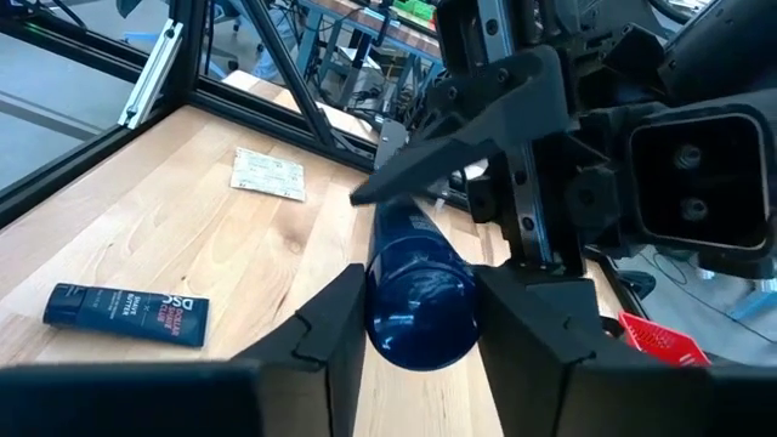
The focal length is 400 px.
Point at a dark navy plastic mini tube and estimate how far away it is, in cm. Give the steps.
Location: (419, 291)
Edge pixels: (367, 284), (475, 284)
Span in pixels = 475 − 367 = 108 px
True span ≈ 2.5 cm
Depth = focal length × true span ÷ span in pixels = 400 × 2.5 ÷ 108 = 9.3 cm
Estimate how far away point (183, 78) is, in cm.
54.8
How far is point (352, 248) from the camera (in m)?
0.465
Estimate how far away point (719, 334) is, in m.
2.429
